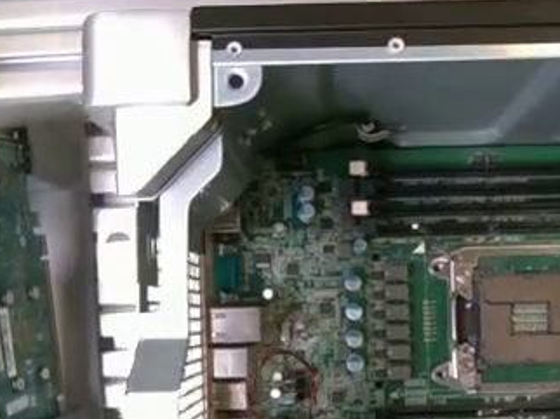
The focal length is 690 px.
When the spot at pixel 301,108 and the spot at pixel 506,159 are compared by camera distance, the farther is the spot at pixel 506,159.
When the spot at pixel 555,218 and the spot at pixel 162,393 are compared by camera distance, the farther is the spot at pixel 555,218.
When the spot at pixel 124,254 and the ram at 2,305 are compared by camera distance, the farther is the spot at pixel 124,254.
